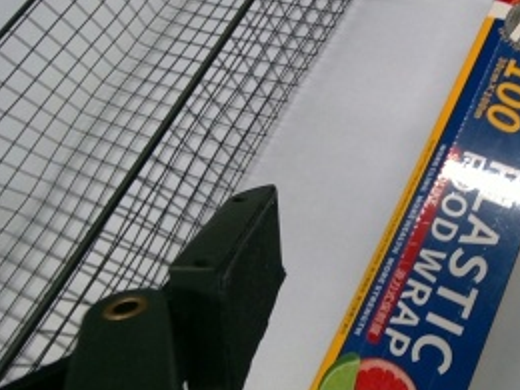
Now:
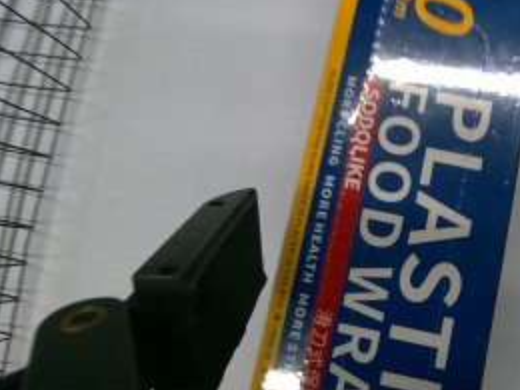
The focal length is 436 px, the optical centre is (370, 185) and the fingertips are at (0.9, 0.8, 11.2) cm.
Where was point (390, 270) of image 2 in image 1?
[445, 255]
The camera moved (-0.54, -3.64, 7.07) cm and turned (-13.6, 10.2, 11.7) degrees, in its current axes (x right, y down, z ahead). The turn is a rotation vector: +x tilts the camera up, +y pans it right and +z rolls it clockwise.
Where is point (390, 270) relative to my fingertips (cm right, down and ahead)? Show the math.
Same point in image 1: (445, 255)
Lens distortion: small
With the camera's turn undone = (445, 255) rotated by (13.6, -10.2, -11.7) degrees = (368, 143)
Parallax in y = 143 - 270 = -127 px
Pixels from centre = 143 - 185 = -42 px
Depth = (focal length * move down - pixels from centre * move ahead) / parallax = (436 * (-3.64) - (-42) * 7.07) / (-127) = (-1587.04 - (-296.94)) / (-127) = -1290.1 / (-127) = 10.2 cm
Right of the camera = (x - centre x) * depth / focal length = (390 - 370) * 10.2 / 436 = 0.5 cm
Down from the camera = (y - centre y) * depth / focal length = (270 - 185) * 10.2 / 436 = 2.0 cm
From the fingertips = (right, down, depth) - fingertips = (0.5, 2.0, 10.2) - (0.9, 0.8, 11.2) = (-0.4, 1.2, -1.0) cm
Would closing now pinch that exact spot? yes
